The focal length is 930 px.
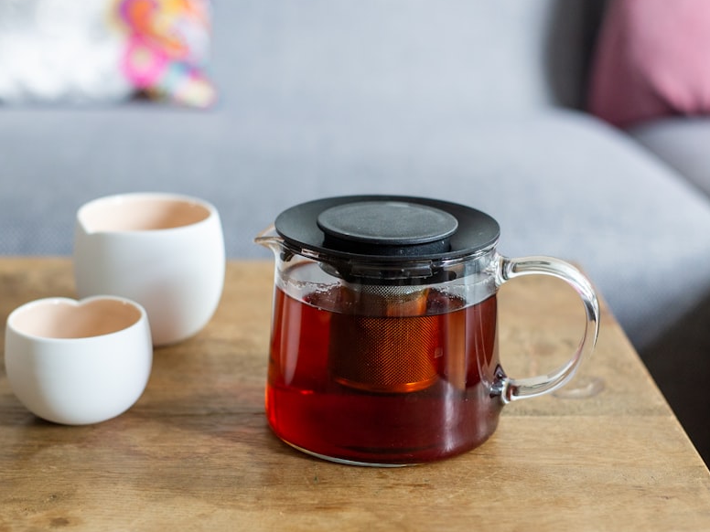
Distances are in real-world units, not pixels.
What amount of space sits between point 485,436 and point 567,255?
56 cm

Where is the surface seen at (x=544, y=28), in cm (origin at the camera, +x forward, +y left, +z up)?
(168, -34, 43)

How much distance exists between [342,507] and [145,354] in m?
0.17

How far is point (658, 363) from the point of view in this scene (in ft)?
3.62

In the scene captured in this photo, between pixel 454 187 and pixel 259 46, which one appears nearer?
pixel 454 187

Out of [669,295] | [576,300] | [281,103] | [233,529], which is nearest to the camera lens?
[233,529]

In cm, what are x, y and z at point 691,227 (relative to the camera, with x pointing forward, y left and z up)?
(111, -40, 5)

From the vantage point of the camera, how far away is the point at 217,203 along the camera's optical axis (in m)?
1.13

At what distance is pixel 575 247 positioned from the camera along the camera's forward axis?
3.60 feet

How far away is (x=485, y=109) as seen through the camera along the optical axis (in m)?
1.62

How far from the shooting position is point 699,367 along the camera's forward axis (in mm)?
1108

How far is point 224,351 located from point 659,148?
1.03 m

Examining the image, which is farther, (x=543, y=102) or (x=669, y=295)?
(x=543, y=102)

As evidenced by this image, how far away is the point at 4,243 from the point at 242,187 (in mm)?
292

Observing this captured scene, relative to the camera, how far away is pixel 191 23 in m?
1.52

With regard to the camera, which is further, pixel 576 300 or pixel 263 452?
pixel 576 300

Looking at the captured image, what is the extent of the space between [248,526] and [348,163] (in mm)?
799

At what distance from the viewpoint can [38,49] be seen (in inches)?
58.1

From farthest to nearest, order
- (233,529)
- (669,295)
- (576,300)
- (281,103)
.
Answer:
1. (281,103)
2. (669,295)
3. (576,300)
4. (233,529)

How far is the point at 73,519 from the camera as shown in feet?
1.61

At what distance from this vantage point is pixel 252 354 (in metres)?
0.70

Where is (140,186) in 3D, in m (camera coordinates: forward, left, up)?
(1.16, 0.27, 0.10)

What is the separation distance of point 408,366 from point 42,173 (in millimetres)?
796
